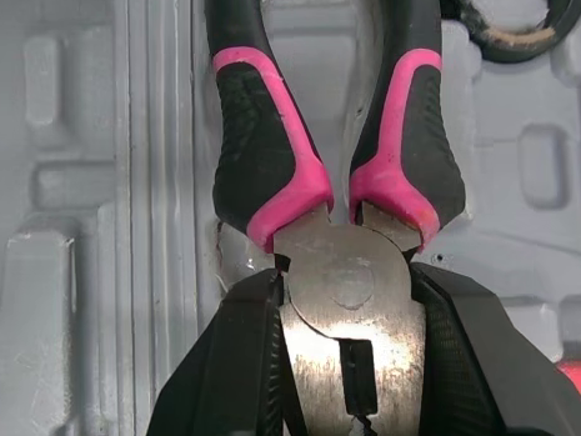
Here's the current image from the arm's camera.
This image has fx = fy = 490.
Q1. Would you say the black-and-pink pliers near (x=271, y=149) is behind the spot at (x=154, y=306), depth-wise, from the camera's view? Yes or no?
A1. No

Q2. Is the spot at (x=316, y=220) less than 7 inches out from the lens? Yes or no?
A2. Yes

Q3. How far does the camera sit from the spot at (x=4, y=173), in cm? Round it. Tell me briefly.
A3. Measured from the camera, the spot at (x=4, y=173) is 14 centimeters away.

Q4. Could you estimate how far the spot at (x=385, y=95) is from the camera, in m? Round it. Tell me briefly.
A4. In camera coordinates, the spot at (x=385, y=95) has a depth of 0.10 meters.

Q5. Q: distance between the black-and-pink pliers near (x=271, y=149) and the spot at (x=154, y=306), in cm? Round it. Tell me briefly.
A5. Between the black-and-pink pliers near (x=271, y=149) and the spot at (x=154, y=306), the distance is 6 centimeters.

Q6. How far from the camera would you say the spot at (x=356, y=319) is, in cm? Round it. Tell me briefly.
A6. The distance from the camera to the spot at (x=356, y=319) is 8 centimeters.

